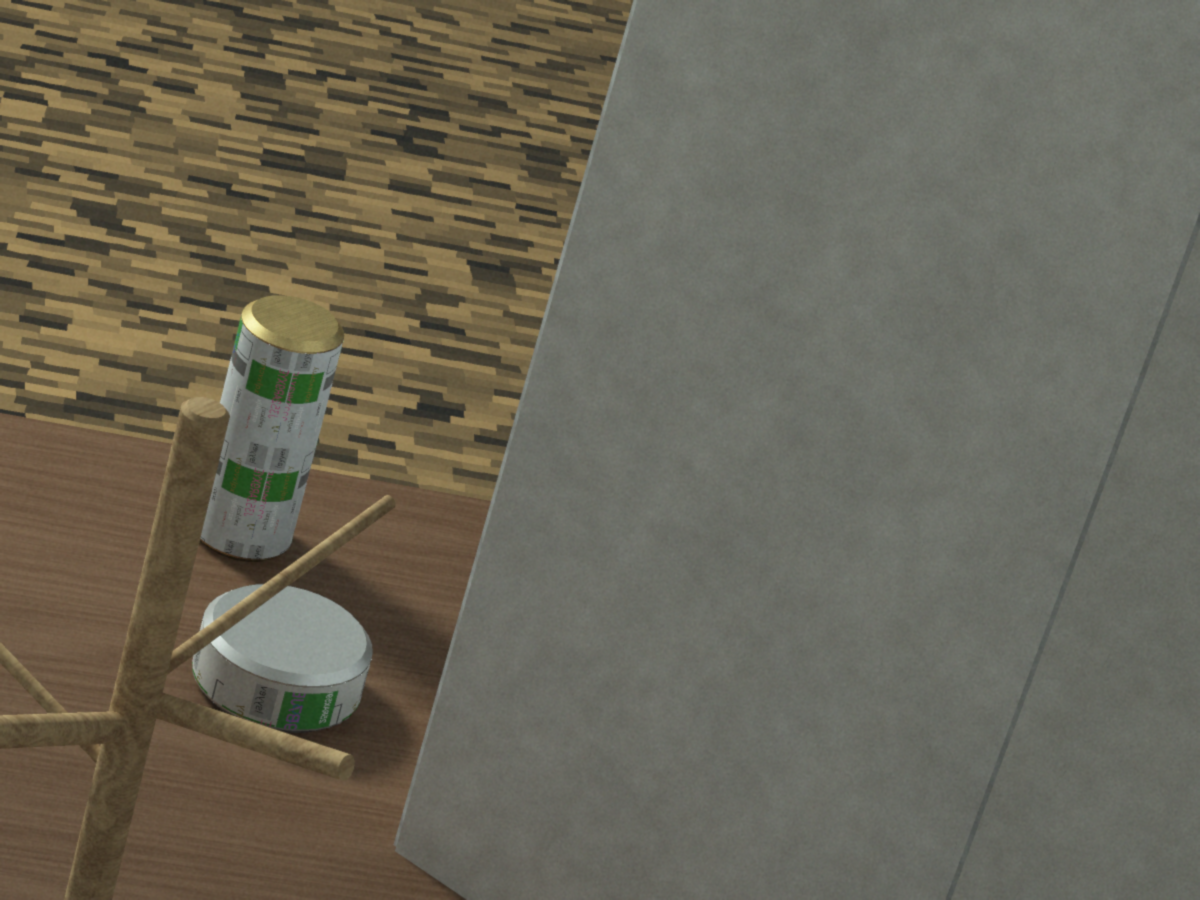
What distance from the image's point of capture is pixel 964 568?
1.672 metres

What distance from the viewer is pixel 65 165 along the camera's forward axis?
4260 millimetres

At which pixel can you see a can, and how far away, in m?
(285,661), 1.956 m

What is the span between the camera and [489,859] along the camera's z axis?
1.873m

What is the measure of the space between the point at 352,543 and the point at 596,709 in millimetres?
355

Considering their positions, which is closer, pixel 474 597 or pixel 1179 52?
pixel 1179 52

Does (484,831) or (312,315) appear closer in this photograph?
(484,831)

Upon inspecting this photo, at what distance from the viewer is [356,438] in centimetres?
392.6

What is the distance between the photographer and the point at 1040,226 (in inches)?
63.22

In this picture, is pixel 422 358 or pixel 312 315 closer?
pixel 312 315

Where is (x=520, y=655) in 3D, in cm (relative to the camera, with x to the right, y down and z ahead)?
(-3.6, 9.3, 182.7)

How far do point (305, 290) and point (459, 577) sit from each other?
6.736ft

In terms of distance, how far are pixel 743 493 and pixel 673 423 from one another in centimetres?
4.4

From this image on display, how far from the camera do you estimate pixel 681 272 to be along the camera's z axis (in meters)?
1.716

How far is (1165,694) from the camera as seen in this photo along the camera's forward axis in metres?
1.640

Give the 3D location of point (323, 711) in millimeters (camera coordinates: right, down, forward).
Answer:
(-134, 127, 1964)

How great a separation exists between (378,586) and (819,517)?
0.448 meters

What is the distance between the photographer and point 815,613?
172.3 cm
